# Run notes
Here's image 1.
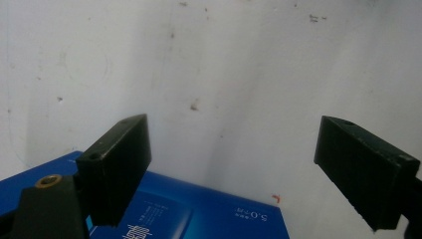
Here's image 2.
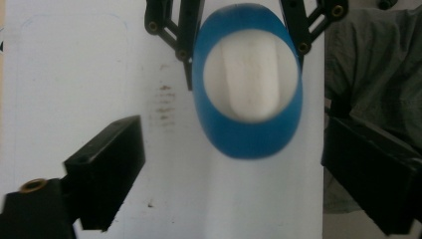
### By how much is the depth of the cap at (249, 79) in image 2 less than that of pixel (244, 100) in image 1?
14.8 centimetres

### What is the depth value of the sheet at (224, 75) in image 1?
21.9 centimetres

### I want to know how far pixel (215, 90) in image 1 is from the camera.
22.2 centimetres

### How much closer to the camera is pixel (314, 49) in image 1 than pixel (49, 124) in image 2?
13.2 centimetres

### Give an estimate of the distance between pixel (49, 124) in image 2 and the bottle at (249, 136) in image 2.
36.5 centimetres

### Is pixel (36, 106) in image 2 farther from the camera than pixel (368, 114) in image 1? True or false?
true

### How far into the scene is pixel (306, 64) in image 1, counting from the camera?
20.9 centimetres

